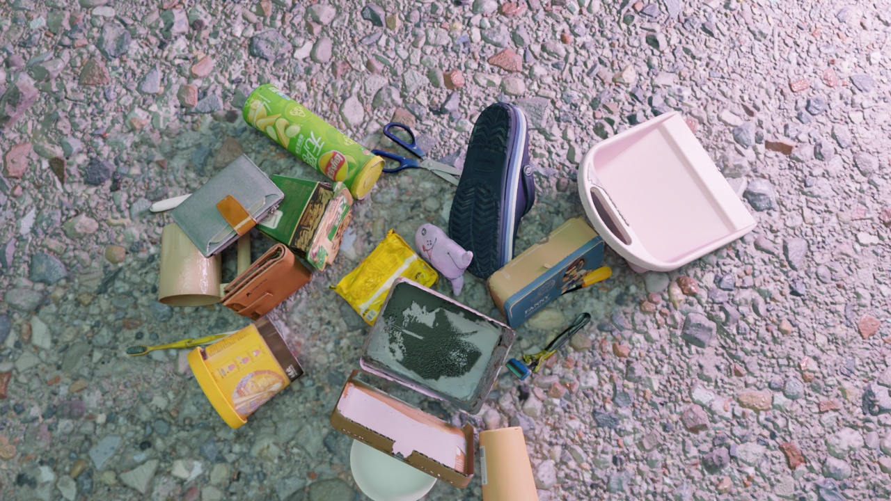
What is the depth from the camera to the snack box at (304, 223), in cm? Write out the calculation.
Edges: (340, 181), (314, 269)
Physical size parallel to the image plane: about 12.9 cm
Size in pixels = sqrt((340 - 314)^2 + (269 - 181)^2) = 92 px
Focal length: about 640 px
Depth = focal length * physical size / size in pixels = 640 * 12.9 / 92 = 89.7 cm
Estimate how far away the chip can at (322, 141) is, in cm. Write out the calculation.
Edges: (247, 97), (375, 183)
Physical size parallel to the image plane: about 22.8 cm
Size in pixels = sqrt((375 - 247)^2 + (183 - 97)^2) = 154 px
Depth = focal length * physical size / size in pixels = 640 * 22.8 / 154 = 94.8 cm
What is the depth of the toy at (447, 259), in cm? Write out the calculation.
Edges: (415, 231), (462, 286)
Physical size parallel to the image plane: about 10.3 cm
Size in pixels = sqrt((462 - 415)^2 + (286 - 231)^2) = 72 px
Depth = focal length * physical size / size in pixels = 640 * 10.3 / 72 = 91.6 cm
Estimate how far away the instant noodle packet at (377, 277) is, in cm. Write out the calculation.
Edges: (354, 310), (416, 253)
Physical size parallel to the image plane: about 12.1 cm
Size in pixels = sqrt((416 - 354)^2 + (310 - 253)^2) = 84 px
Depth = focal length * physical size / size in pixels = 640 * 12.1 / 84 = 92.2 cm
